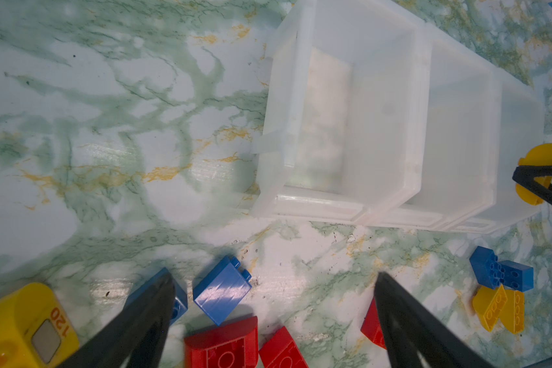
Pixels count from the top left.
Reading the photo row by row from the bottom, which of the red fragment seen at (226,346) or the blue brick seen at (221,289) would you reach first?
A. the blue brick
B. the red fragment
-> B.
From the camera's point of view, which way should the gripper move to get away from the blue brick seen at (221,289), left or right?
A. right
B. left
-> A.
